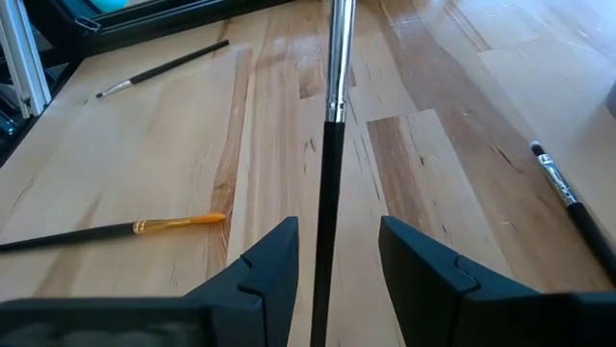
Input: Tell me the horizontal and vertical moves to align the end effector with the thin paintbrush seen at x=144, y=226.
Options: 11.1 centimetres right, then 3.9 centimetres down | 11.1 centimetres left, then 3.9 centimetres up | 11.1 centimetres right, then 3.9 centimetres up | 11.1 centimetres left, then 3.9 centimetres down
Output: 11.1 centimetres left, then 3.9 centimetres down
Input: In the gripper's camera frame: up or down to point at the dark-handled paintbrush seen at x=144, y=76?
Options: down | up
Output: up
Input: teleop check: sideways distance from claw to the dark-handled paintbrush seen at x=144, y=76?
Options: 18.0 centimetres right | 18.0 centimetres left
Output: 18.0 centimetres left
